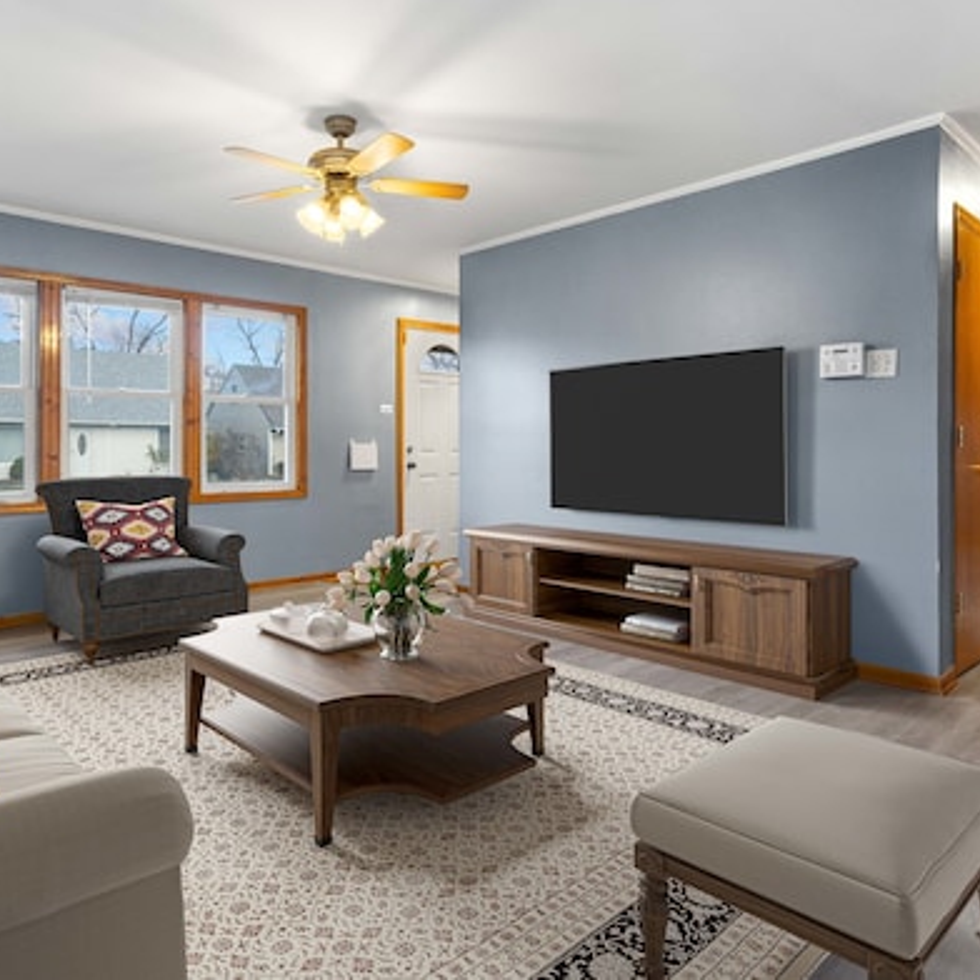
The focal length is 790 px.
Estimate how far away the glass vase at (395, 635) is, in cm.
264.3
